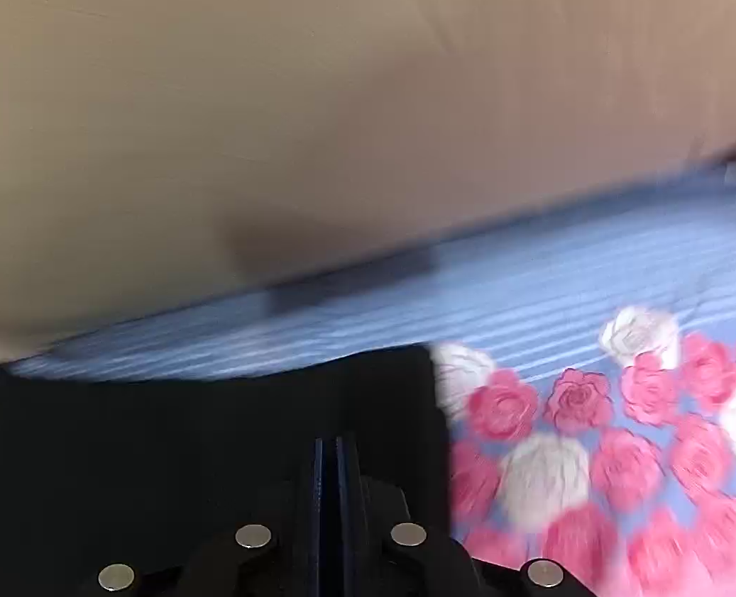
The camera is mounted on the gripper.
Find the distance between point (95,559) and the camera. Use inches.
Its depth is about 4.7 in.
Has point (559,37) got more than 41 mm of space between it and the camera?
Yes
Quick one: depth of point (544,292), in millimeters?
Roughly 198 mm from the viewpoint.
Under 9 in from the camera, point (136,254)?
Yes
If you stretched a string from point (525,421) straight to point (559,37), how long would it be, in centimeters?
My estimate is 13.8 cm.
